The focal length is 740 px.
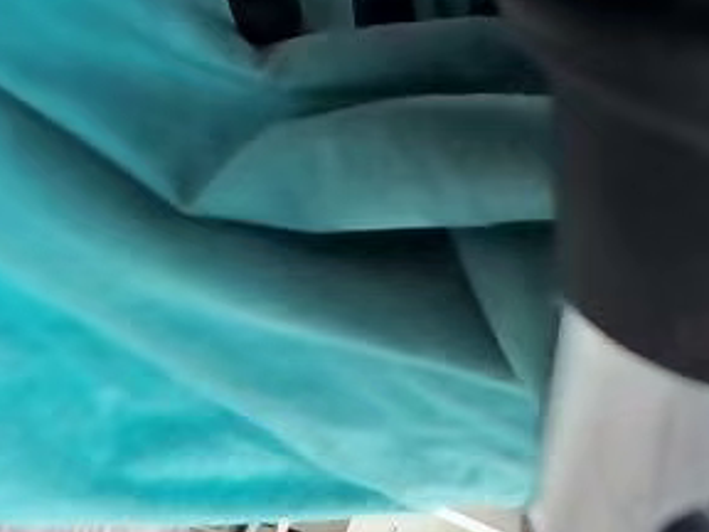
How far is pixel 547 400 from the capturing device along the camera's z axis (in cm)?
9.2

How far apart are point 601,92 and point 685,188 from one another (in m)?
0.010

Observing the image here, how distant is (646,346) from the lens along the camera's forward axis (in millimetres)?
67

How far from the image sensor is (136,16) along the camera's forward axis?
125 mm

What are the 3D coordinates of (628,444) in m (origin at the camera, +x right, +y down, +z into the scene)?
(0.028, 0.018, 0.074)

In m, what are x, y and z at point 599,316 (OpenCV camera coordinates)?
(0.024, 0.005, 0.070)

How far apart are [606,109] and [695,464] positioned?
3.8cm

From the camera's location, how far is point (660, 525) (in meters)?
0.076

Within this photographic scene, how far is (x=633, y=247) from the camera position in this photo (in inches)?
2.45

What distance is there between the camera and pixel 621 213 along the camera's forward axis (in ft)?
0.201

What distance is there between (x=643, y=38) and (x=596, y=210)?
0.058 feet

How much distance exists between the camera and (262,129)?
11.7 centimetres

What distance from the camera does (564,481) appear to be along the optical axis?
8.2 cm

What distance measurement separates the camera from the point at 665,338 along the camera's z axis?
6.6cm

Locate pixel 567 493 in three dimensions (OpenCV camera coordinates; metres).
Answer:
(0.024, 0.025, 0.082)
